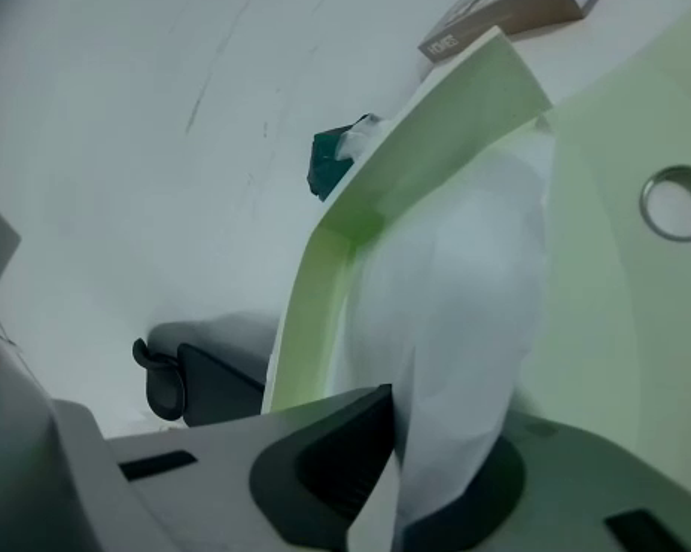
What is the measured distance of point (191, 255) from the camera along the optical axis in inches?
19.08

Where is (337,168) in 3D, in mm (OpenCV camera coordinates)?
(-13, -130, 263)

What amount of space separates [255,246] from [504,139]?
1.580 ft

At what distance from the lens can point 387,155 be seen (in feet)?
0.440

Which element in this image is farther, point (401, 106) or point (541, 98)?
point (401, 106)

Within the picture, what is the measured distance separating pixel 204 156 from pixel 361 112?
295mm

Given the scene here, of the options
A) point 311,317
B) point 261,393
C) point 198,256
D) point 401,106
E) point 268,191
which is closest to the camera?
point 311,317

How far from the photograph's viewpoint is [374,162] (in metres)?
0.138

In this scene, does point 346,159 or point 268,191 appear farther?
point 268,191

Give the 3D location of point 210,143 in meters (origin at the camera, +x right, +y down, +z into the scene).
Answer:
(-0.253, -0.237, 0.363)

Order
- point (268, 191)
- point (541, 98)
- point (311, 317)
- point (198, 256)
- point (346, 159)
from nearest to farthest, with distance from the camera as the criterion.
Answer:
point (541, 98), point (311, 317), point (346, 159), point (268, 191), point (198, 256)

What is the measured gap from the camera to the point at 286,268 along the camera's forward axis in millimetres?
529

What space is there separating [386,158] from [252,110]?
13.75 inches

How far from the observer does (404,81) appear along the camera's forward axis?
31.8 cm

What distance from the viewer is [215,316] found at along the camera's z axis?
0.594m

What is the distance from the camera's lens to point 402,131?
12.2 cm

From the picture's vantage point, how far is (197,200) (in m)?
0.418

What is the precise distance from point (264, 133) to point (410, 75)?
0.275 m

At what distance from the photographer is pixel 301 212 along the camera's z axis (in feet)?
1.488

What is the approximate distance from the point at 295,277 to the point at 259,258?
1.200 feet

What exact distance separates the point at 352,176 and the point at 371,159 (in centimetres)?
1.8

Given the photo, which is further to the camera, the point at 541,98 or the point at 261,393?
the point at 261,393

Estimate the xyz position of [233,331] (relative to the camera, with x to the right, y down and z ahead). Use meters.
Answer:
(-0.330, 0.156, 0.634)
